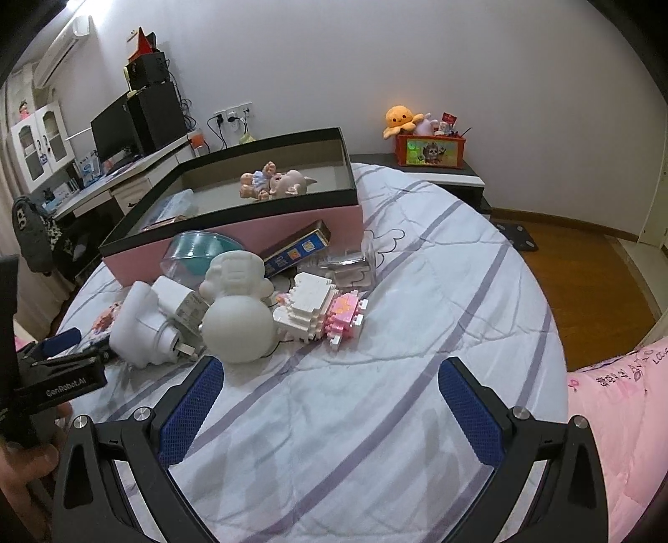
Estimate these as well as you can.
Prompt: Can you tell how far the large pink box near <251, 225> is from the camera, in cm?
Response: 18.9 centimetres

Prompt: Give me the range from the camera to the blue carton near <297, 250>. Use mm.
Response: 183 millimetres

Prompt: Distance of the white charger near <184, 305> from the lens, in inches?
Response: 6.0 inches

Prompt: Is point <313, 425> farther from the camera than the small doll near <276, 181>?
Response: no

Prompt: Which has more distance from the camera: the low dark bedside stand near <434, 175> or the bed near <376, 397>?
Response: the low dark bedside stand

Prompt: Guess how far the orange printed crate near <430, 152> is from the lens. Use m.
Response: 1.010 metres

